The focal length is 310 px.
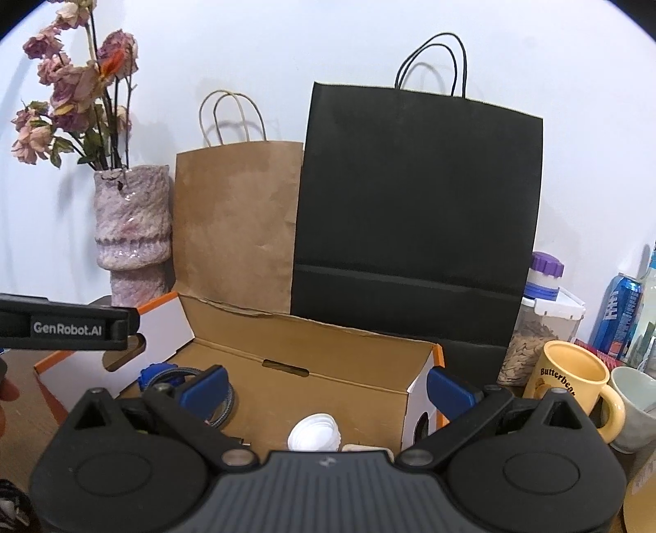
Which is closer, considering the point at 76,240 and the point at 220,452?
the point at 220,452

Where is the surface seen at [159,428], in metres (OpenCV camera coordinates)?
(-0.048, 0.038, 0.071)

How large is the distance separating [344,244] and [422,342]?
0.422 ft

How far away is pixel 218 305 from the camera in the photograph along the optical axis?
360mm

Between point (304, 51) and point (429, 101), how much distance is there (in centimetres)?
22.7

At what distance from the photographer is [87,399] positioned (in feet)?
0.216

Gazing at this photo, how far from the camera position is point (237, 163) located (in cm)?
35.7

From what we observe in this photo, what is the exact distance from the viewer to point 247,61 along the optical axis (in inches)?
13.94

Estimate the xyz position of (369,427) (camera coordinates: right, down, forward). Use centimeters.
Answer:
(4.0, 12.9, 27.8)

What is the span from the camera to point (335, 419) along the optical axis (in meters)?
0.287

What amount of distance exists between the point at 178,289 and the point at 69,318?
1.161 ft

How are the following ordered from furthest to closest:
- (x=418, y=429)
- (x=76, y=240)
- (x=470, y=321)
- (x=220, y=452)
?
(x=76, y=240), (x=470, y=321), (x=418, y=429), (x=220, y=452)

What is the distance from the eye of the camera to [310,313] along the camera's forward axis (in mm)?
340

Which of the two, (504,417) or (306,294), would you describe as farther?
(306,294)

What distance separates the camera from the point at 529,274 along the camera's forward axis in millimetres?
299

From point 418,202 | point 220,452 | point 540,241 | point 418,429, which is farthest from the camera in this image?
point 540,241

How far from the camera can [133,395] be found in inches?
10.51

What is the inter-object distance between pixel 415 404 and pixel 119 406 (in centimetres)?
26.1

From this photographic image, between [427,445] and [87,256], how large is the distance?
753 millimetres

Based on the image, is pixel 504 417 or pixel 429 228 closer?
pixel 504 417

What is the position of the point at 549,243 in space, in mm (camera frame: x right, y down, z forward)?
(334, -79, 370)

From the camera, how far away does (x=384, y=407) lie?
12.06 inches

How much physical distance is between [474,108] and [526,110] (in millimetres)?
169
